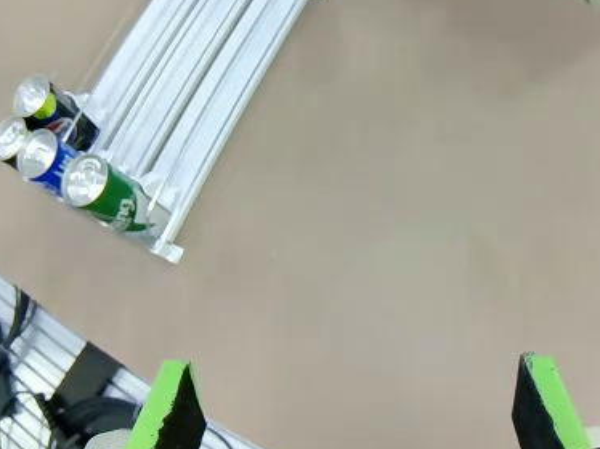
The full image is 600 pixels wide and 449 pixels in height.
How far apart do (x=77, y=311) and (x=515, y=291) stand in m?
0.482

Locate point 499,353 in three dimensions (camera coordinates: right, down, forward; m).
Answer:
(0.185, 0.124, 0.518)

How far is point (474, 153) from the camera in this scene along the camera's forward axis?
0.578m

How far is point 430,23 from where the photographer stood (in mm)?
633

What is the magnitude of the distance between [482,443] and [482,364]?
0.075 metres

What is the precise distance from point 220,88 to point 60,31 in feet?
1.043

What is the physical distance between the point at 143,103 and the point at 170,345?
0.296 m

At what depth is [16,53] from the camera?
0.805 meters

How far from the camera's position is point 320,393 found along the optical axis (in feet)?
1.810

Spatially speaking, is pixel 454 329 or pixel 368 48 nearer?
pixel 454 329

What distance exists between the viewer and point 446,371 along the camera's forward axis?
52.7 cm

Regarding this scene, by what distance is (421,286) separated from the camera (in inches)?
21.89

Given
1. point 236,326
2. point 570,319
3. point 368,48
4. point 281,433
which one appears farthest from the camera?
point 368,48

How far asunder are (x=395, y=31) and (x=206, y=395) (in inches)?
17.81

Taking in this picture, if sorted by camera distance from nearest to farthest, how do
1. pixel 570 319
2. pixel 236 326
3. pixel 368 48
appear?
pixel 570 319, pixel 236 326, pixel 368 48

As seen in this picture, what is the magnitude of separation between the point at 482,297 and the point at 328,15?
1.236ft

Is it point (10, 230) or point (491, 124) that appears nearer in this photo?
point (491, 124)

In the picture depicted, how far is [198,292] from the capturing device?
614 millimetres

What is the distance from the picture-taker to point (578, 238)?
0.527 metres

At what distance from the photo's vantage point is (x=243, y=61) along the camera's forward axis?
67.5 centimetres

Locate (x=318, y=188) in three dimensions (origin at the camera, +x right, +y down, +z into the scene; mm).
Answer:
(19, -38, 611)

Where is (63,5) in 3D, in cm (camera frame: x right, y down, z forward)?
(-37.3, -32.7, 80.8)

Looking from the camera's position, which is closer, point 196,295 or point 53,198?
point 196,295
